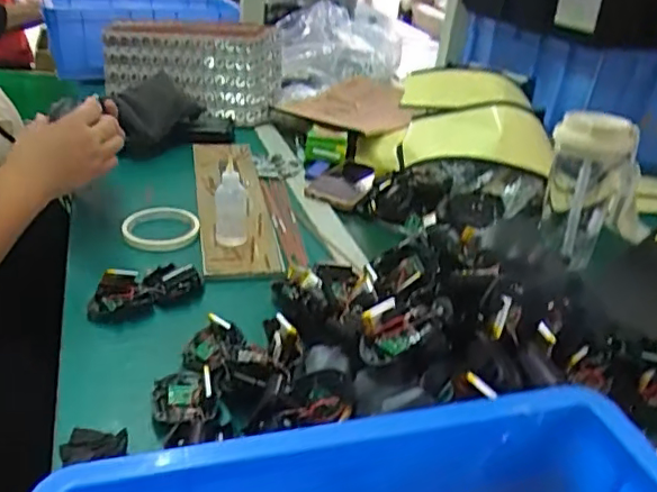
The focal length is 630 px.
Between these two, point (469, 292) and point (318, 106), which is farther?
point (318, 106)

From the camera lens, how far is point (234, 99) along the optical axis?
1.136 metres

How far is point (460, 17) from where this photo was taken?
4.840ft

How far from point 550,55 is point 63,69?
3.062 feet

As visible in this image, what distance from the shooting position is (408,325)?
48.9cm

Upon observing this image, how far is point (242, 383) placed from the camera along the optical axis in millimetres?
532

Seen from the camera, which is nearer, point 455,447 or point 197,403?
point 455,447

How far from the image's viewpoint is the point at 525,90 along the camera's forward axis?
42.78 inches

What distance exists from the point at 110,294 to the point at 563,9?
2.978 ft

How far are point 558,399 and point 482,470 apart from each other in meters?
0.073

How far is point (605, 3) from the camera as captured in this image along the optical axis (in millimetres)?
1030

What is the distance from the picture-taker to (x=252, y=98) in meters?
1.151

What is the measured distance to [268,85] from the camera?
47.25 inches

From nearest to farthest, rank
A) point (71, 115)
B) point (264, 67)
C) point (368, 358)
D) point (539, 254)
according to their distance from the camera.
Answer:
point (368, 358)
point (539, 254)
point (71, 115)
point (264, 67)

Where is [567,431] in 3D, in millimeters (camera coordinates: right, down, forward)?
(166, 129, 443)

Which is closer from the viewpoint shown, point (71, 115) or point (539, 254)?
point (539, 254)

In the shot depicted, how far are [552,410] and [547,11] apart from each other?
931 millimetres

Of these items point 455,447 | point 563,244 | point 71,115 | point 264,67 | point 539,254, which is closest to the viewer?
point 455,447

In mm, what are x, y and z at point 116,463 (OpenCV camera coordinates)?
(-125, 128, 370)

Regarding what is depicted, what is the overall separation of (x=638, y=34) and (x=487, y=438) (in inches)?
35.03

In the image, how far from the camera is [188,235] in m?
0.767

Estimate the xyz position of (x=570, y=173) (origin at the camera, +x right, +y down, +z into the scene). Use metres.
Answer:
(0.305, -0.092, 0.804)

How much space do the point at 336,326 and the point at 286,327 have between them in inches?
2.67
